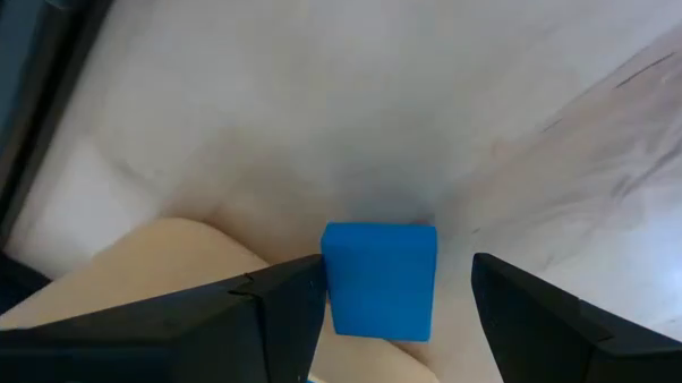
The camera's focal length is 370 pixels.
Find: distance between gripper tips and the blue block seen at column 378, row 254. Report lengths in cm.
approximately 1.5cm

